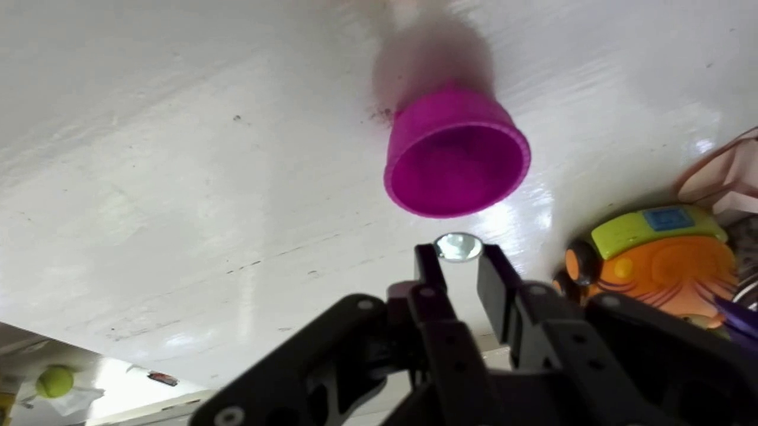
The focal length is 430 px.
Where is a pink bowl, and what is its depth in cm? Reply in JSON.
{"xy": [459, 155], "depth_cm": 20.6}
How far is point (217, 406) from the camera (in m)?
0.09
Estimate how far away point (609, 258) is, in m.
0.26
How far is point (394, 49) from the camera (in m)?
0.17
